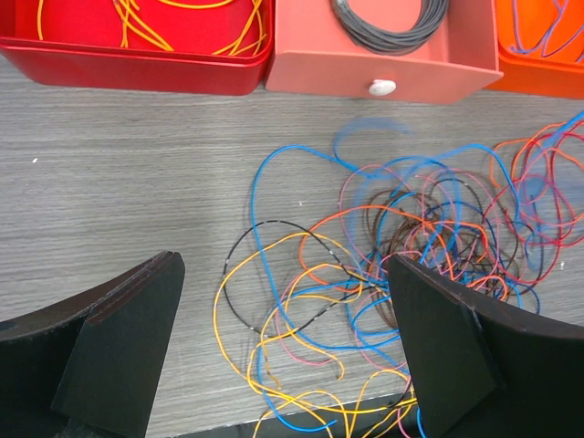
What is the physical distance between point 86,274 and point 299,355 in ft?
0.58

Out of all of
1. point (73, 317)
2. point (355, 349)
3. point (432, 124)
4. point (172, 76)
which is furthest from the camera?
point (432, 124)

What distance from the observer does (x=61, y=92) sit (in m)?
0.27

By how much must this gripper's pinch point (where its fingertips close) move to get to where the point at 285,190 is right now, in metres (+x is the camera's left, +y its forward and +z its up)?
(0.003, 0.153, 0.044)

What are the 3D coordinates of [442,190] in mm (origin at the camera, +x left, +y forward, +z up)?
(-141, 337, 29)

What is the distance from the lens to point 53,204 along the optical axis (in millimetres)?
262

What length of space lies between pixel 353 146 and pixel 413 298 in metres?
0.22

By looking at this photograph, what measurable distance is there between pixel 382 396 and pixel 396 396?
0.01 metres

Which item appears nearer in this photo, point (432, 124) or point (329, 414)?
point (329, 414)

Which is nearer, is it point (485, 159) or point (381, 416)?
point (381, 416)

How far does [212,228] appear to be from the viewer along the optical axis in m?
0.29

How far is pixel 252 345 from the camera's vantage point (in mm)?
289

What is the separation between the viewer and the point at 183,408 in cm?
27.5

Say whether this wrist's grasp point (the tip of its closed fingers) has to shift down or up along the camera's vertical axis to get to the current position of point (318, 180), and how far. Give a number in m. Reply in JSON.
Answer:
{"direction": "up", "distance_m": 0.053}

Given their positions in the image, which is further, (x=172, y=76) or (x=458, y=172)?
(x=458, y=172)

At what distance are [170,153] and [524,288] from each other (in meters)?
0.36

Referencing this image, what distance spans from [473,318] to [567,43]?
0.44 metres

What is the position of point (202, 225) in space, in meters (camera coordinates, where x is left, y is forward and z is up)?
(0.072, 0.286, -0.004)

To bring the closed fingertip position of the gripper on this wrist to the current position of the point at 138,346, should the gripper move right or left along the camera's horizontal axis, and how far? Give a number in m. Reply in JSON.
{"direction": "left", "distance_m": 0.043}

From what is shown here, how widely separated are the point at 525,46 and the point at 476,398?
0.41 m

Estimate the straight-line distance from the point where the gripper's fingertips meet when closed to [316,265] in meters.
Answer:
0.16

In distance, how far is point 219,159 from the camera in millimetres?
292

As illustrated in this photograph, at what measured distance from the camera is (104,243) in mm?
268

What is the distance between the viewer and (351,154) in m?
0.32

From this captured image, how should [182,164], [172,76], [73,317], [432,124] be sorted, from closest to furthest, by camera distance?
[73,317], [172,76], [182,164], [432,124]

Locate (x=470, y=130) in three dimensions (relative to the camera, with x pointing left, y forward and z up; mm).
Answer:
(-174, 349, 88)

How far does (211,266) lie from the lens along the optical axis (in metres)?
0.28
